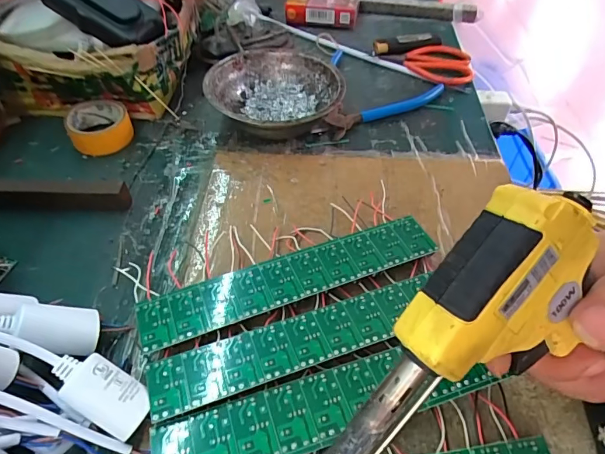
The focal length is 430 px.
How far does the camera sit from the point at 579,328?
0.582 ft

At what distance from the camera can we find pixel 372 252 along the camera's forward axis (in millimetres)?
301

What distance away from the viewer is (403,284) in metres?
0.285

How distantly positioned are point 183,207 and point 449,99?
301mm

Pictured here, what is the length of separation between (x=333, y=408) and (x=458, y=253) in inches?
4.50

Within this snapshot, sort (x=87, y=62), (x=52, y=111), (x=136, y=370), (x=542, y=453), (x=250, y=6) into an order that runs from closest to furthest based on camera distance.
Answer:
1. (x=542, y=453)
2. (x=136, y=370)
3. (x=87, y=62)
4. (x=52, y=111)
5. (x=250, y=6)

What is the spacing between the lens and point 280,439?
220 mm

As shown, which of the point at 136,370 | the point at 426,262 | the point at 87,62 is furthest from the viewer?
the point at 87,62

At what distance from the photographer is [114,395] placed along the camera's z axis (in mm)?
223

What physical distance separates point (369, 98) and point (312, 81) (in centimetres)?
6.6

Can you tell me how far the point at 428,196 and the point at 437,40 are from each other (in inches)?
10.56

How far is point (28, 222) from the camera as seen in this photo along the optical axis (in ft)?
1.112

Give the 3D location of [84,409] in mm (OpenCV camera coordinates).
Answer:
(-112, 94, 222)

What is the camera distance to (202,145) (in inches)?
15.77

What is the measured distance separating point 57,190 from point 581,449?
388mm

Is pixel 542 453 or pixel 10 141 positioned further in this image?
pixel 10 141

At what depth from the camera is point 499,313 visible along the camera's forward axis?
0.538 feet

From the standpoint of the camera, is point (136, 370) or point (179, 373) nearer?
point (179, 373)

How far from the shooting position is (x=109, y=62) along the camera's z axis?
0.376m

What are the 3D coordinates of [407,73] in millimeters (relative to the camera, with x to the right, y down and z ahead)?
(118, -172, 482)

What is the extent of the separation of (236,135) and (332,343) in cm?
23.4

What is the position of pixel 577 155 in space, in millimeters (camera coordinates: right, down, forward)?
(1070, -279, 1657)
